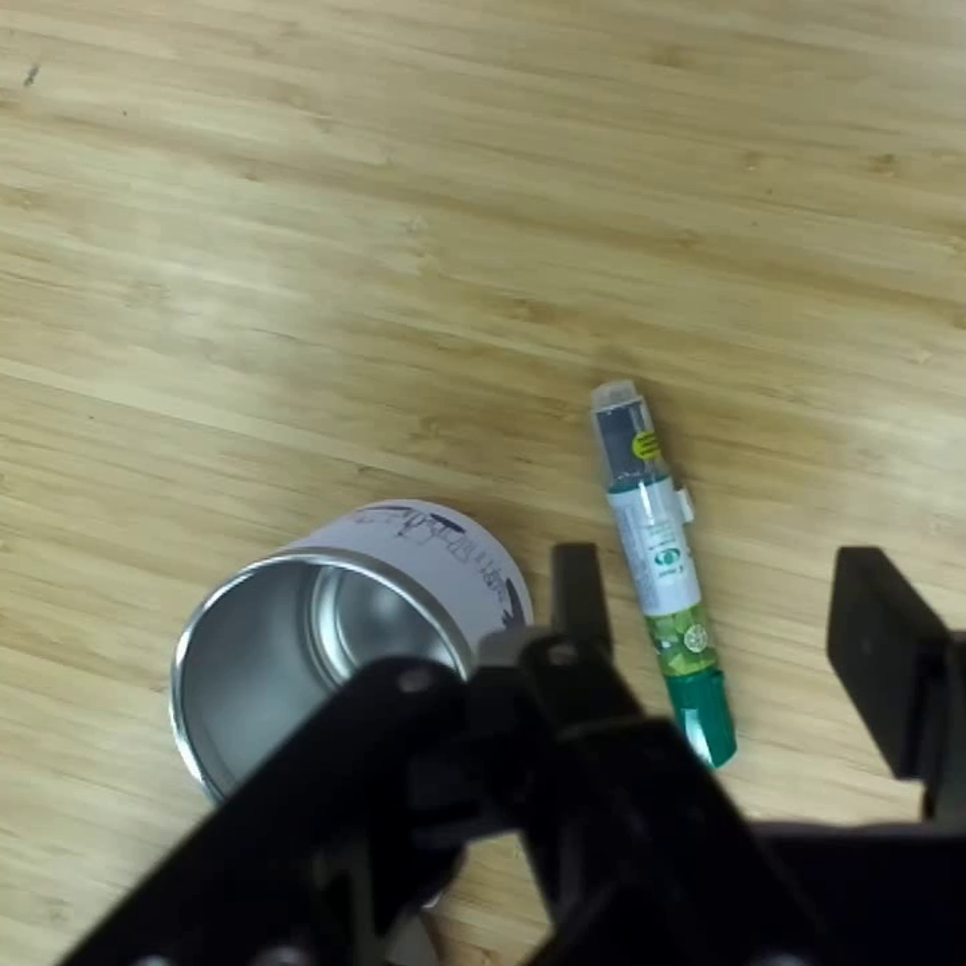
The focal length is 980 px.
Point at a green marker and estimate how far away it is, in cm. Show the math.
Position in the image: (650, 505)
Opposite edges: (613, 383), (726, 759)
Size in pixels = √((726 − 613)² + (759 − 383)²) = 393 px
True size ≈ 12.8 cm
Distance = focal length × true size ÷ size in pixels = 980 × 12.8 ÷ 393 = 31.9 cm
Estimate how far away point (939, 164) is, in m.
0.30
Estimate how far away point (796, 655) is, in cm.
32.7
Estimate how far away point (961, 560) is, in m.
0.31
